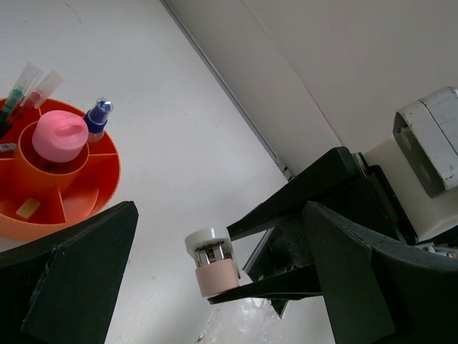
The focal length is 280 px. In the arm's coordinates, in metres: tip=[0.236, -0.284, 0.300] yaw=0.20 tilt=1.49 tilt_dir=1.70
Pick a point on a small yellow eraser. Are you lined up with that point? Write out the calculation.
Small yellow eraser: pixel (26, 211)
Where the gripper would land if lowered vertically: (72, 289)
Error right in the image ~ -0.077 m
Error up in the image ~ 0.057 m
Image right, in the arm's axes = (cos(yaw), sin(yaw)) = (cos(0.20), sin(0.20)) = (0.980, 0.199)
Image up, in the arm's axes = (-sin(yaw), cos(yaw)) = (-0.199, 0.980)
Move = error right * image right + error up * image up = -0.077 * (0.980, 0.199) + 0.057 * (-0.199, 0.980) = (-0.087, 0.041) m
Target = tip + move = (0.236, -0.284) + (-0.087, 0.041) = (0.149, -0.243) m
Distance to move = sqrt((-0.087)**2 + 0.041**2) = 0.096 m
Lined up (within 0.02 m)? 0.096 >= 0.02, so no
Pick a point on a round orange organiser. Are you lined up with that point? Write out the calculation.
Round orange organiser: pixel (74, 195)
Where the gripper would land if lowered vertically: (72, 289)
Error right in the image ~ -0.035 m
Error up in the image ~ 0.106 m
Image right, in the arm's axes = (cos(yaw), sin(yaw)) = (cos(0.20), sin(0.20)) = (0.980, 0.199)
Image up, in the arm's axes = (-sin(yaw), cos(yaw)) = (-0.199, 0.980)
Move = error right * image right + error up * image up = -0.035 * (0.980, 0.199) + 0.106 * (-0.199, 0.980) = (-0.055, 0.097) m
Target = tip + move = (0.236, -0.284) + (-0.055, 0.097) = (0.181, -0.187) m
Distance to move = sqrt((-0.055)**2 + 0.097**2) = 0.112 m
Lined up (within 0.02 m)? 0.112 >= 0.02, so no
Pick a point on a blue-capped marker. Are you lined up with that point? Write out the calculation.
Blue-capped marker: pixel (96, 118)
Where the gripper would land if lowered vertically: (72, 289)
Error right in the image ~ -0.053 m (measured in the arm's xy plane; from this camera angle, the point appears right of the landing spot)
Error up in the image ~ 0.140 m
Image right, in the arm's axes = (cos(yaw), sin(yaw)) = (cos(0.20), sin(0.20)) = (0.980, 0.199)
Image up, in the arm's axes = (-sin(yaw), cos(yaw)) = (-0.199, 0.980)
Move = error right * image right + error up * image up = -0.053 * (0.980, 0.199) + 0.140 * (-0.199, 0.980) = (-0.080, 0.127) m
Target = tip + move = (0.236, -0.284) + (-0.080, 0.127) = (0.156, -0.157) m
Distance to move = sqrt((-0.080)**2 + 0.127**2) = 0.150 m
Lined up (within 0.02 m)? 0.150 >= 0.02, so no
